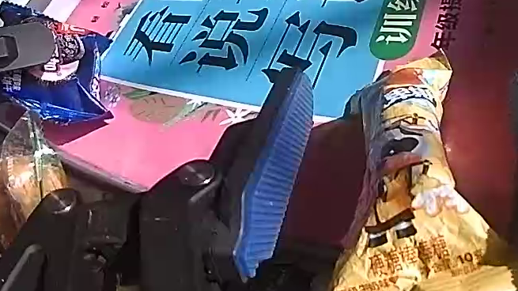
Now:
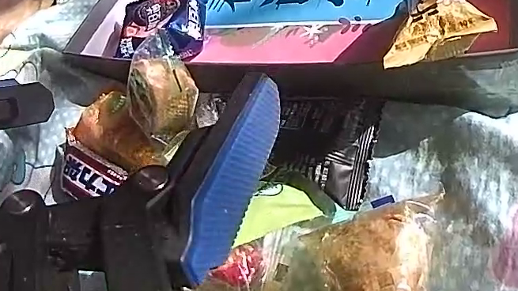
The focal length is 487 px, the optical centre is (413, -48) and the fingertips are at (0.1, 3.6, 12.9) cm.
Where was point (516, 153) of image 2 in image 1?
out of view
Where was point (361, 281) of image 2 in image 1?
out of view
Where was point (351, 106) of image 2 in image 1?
[265, 280]
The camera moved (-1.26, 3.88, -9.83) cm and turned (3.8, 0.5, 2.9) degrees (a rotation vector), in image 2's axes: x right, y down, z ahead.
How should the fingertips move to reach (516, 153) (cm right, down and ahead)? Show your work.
In image 1: out of view, so can't triangulate
Depth by eye: about 18.1 cm
Right of the camera: about 4.1 cm
Down from the camera: about 8.1 cm
From the fingertips = (right, down, depth) - fingertips = (4.1, 8.1, 18.1) - (0.1, 3.6, 12.9) = (4.0, 4.5, 5.2) cm
Would closing now pinch that exact spot? no
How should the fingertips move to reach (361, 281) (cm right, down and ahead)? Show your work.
In image 1: out of view, so can't triangulate
Depth by eye: about 14.0 cm
Right of the camera: about -1.8 cm
Down from the camera: about 11.4 cm
From the fingertips = (right, down, depth) - fingertips = (-1.8, 11.4, 14.0) - (0.1, 3.6, 12.9) = (-1.9, 7.8, 1.1) cm
Would closing now pinch that exact spot? no
